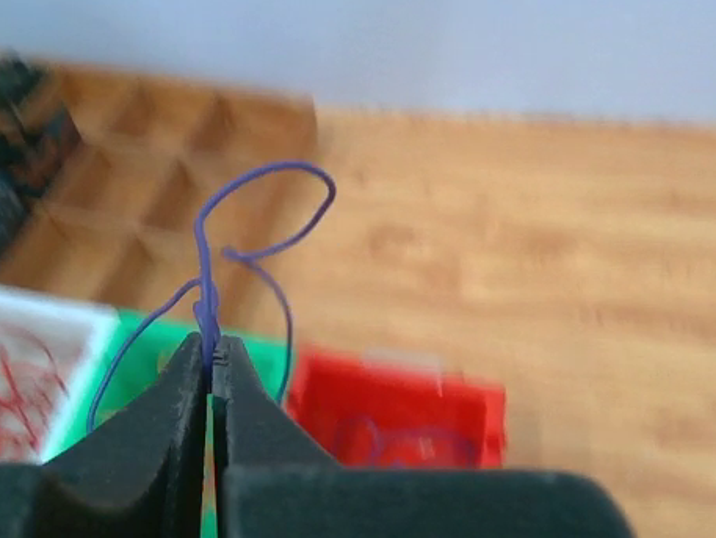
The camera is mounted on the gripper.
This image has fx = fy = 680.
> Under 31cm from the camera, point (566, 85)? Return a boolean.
False
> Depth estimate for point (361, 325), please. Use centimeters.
50.6cm
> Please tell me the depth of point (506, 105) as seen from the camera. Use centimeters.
61.7cm
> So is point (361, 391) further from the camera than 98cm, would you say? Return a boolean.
False
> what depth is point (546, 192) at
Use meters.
0.573m
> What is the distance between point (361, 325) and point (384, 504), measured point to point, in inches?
18.6in
